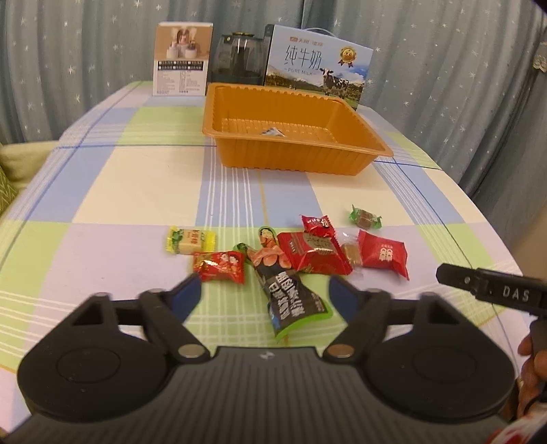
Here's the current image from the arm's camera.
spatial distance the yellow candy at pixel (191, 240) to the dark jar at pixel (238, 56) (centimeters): 48
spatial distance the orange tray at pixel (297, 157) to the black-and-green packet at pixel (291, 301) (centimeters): 21
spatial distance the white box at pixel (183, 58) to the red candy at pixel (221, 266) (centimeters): 52
